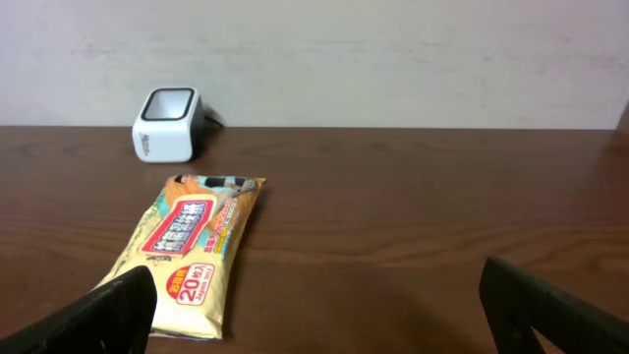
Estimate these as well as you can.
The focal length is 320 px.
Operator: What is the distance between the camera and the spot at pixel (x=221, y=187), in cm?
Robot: approximately 35.4 cm
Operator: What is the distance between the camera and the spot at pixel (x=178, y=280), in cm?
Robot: approximately 25.2 cm
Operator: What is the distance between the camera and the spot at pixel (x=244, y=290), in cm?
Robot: approximately 28.9 cm
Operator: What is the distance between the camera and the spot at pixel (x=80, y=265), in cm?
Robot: approximately 31.7 cm
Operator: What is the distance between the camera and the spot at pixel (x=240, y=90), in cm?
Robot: approximately 57.8 cm
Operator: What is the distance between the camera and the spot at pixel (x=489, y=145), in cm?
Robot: approximately 53.2 cm
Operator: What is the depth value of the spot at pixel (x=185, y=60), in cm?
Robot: approximately 55.4 cm
